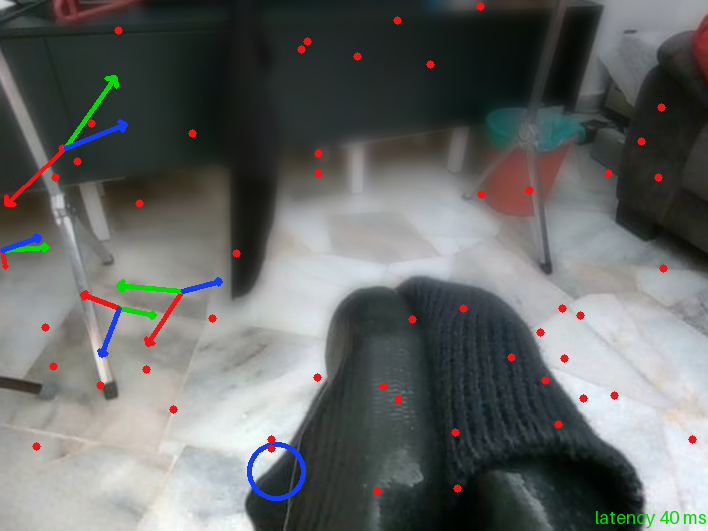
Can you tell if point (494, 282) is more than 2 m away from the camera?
No.

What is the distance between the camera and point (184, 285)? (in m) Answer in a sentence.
Measured from the camera, point (184, 285) is 1.24 m away.

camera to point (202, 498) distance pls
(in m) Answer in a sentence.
From where the picture was taken, point (202, 498) is about 0.86 m away.

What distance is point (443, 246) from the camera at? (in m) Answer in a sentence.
In camera coordinates, point (443, 246) has a depth of 1.39 m.

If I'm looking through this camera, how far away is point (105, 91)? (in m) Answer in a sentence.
From the viewpoint of this photo, point (105, 91) is 1.09 m away.

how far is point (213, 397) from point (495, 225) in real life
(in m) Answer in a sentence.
The straight-line distance between point (495, 225) and point (213, 397) is 0.87 m.

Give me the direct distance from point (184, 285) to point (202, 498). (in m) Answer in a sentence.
The distance from point (184, 285) to point (202, 498) is 0.52 m.

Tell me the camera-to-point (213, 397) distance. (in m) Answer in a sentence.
Seen from the camera, point (213, 397) lies at a depth of 1.01 m.

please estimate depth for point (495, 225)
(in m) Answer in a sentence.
The camera is separated from point (495, 225) by 1.46 m.

